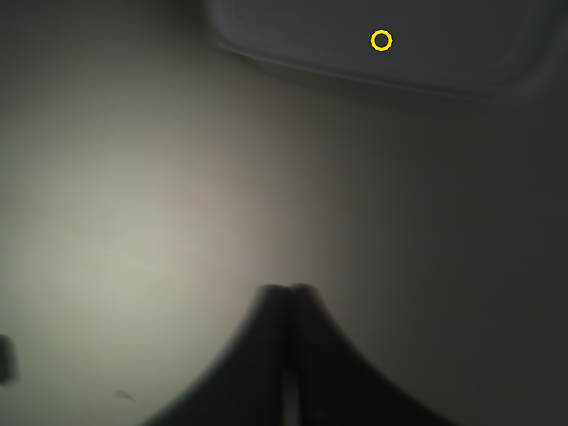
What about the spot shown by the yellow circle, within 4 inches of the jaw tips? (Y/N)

N

